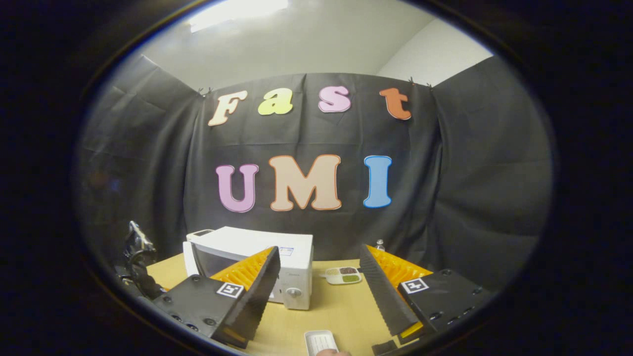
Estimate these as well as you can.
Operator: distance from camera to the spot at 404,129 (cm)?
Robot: approximately 79.2 centimeters
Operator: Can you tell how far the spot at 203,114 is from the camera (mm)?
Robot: approximately 827 millimeters
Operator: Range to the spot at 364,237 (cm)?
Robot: approximately 79.8 centimeters
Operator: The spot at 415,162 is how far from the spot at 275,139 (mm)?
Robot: approximately 798 millimeters
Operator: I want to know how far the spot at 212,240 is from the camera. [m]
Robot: approximately 0.448 meters
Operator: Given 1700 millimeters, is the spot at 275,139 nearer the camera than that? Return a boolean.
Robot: true
